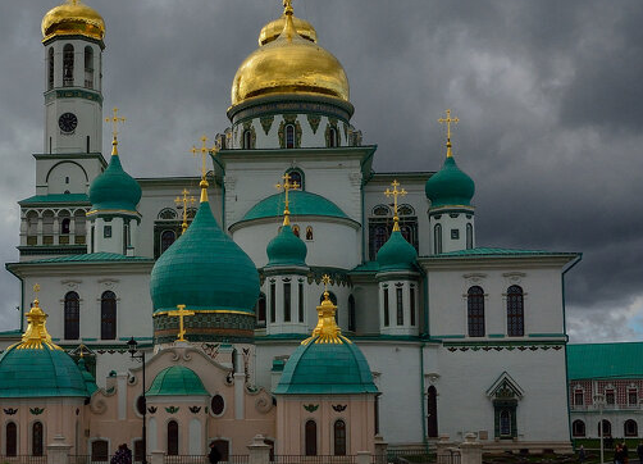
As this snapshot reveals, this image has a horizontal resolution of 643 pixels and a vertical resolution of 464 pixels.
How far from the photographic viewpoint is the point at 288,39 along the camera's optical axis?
62153 mm

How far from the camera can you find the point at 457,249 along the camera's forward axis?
186ft

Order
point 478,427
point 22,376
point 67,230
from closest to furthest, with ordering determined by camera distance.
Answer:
point 22,376 → point 478,427 → point 67,230

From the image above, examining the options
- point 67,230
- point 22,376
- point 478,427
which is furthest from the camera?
point 67,230

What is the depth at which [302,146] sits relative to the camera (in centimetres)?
5908

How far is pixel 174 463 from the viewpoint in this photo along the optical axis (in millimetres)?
36329

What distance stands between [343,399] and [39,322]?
41.3 feet

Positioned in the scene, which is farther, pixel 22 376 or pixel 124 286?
pixel 124 286

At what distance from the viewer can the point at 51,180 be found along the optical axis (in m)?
65.9

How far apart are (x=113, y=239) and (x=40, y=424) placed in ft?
67.5

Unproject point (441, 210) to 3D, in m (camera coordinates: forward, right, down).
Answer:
(57.15, 6.30, -1.10)

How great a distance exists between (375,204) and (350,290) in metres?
8.46

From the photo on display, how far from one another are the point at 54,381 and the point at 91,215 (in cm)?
2092

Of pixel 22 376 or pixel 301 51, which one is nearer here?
pixel 22 376

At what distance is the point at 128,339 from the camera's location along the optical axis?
178 feet

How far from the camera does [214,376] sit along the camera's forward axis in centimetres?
3985

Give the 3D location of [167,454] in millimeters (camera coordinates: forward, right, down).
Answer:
(37646, -5528, 7964)

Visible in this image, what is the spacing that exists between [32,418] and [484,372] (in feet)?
76.7

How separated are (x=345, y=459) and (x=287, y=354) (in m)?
14.2

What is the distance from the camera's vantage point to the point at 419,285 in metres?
54.1

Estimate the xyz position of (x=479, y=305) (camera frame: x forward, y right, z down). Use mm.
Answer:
(53681, 7844, 3692)

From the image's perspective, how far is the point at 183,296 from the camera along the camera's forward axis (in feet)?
144

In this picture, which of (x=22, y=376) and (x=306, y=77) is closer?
(x=22, y=376)
